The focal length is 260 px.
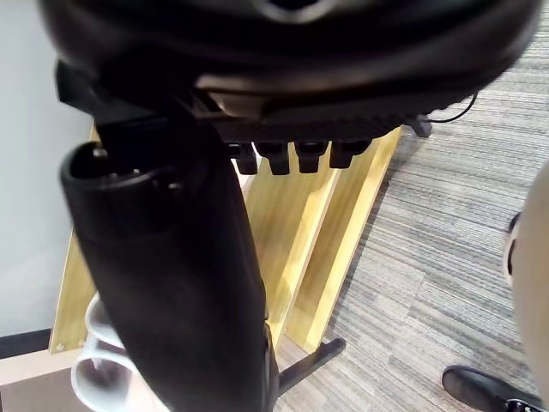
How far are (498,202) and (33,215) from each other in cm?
75.2

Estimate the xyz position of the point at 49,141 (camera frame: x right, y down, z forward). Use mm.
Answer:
(-318, -94, 350)

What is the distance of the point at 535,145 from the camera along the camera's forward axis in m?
0.442

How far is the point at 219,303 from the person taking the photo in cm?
5.8

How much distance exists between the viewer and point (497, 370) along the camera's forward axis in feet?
1.453

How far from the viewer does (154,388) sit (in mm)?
57

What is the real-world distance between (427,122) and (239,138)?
582 millimetres

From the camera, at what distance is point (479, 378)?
0.448m

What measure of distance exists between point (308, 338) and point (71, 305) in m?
0.424

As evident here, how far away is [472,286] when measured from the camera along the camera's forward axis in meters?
0.478

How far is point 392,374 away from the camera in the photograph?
54.3cm

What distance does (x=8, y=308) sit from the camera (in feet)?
1.204

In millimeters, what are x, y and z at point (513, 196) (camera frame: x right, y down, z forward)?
(413, -24, 454)

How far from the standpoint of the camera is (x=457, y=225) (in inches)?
19.72

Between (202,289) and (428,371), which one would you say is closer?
(202,289)

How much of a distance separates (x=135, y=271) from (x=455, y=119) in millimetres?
634

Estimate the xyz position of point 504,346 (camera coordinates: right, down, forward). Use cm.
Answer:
(38.9, 23.7, 44.0)

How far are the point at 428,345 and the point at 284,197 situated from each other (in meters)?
0.423

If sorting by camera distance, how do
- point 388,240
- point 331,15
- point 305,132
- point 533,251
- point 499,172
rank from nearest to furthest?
point 331,15, point 305,132, point 533,251, point 499,172, point 388,240

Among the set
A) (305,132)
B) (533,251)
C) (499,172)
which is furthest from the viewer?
(499,172)

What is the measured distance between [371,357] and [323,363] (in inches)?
4.41

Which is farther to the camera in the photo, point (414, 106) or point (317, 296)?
point (317, 296)

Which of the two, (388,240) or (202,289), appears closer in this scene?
(202,289)
